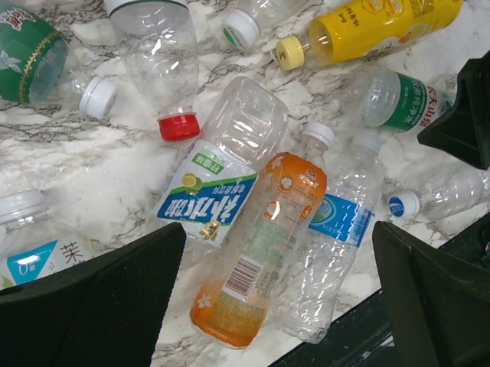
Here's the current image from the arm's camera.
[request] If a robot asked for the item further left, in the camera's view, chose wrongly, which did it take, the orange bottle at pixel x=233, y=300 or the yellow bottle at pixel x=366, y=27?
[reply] the yellow bottle
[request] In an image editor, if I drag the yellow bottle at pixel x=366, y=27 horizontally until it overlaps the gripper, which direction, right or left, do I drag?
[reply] left
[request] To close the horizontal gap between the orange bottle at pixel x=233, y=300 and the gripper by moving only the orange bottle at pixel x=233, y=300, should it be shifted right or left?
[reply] right
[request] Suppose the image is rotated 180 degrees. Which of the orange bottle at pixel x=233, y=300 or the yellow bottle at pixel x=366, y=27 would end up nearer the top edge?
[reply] the orange bottle
